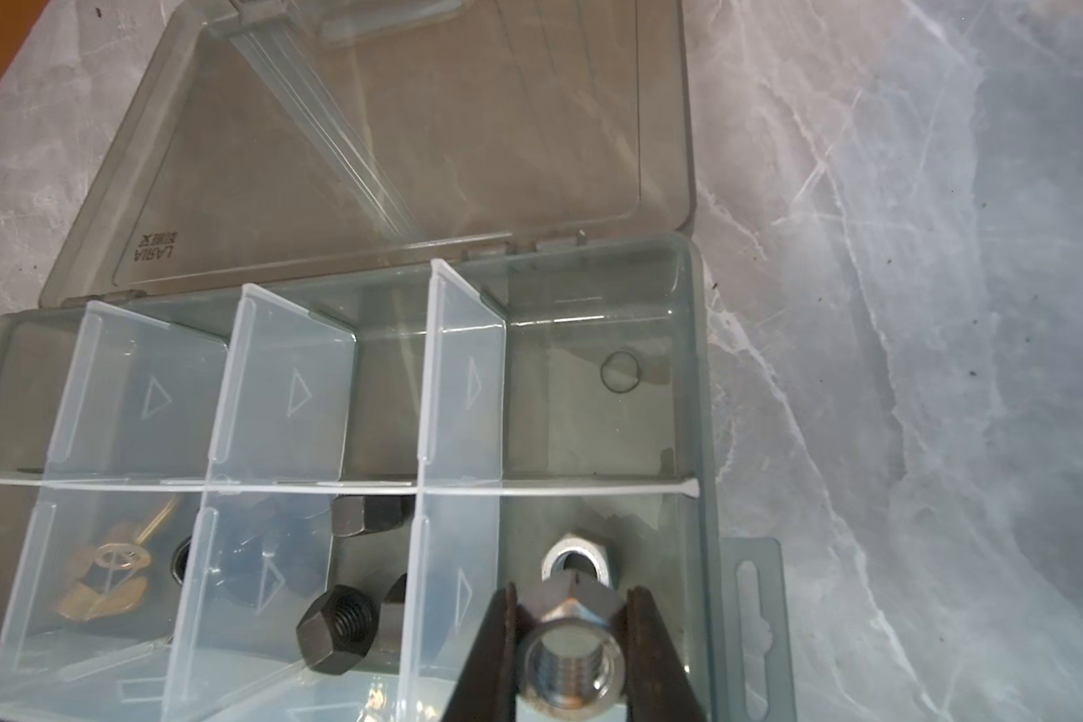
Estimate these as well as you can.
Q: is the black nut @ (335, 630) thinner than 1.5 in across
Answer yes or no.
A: Yes
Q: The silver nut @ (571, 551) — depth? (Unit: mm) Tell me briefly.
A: The distance between the lens and the silver nut @ (571, 551) is 148 mm.
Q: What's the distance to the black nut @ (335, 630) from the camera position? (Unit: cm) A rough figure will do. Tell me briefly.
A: In this image, the depth of the black nut @ (335, 630) is roughly 15 cm.
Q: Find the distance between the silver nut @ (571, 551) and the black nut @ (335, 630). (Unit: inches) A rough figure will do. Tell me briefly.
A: The 3D distance between the silver nut @ (571, 551) and the black nut @ (335, 630) comes to 3 in.
